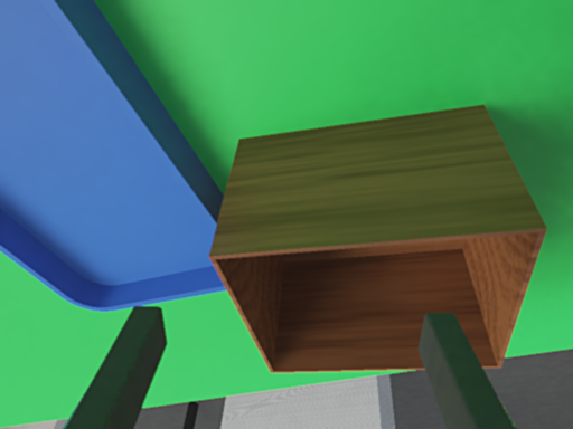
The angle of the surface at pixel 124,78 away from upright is 0 degrees.
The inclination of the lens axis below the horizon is 45 degrees.
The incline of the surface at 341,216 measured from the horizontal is 90 degrees.
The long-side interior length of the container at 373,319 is 10 centimeters.
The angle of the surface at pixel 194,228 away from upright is 90 degrees.
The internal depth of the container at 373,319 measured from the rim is 7 centimeters.
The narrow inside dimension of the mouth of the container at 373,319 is 9 centimeters.
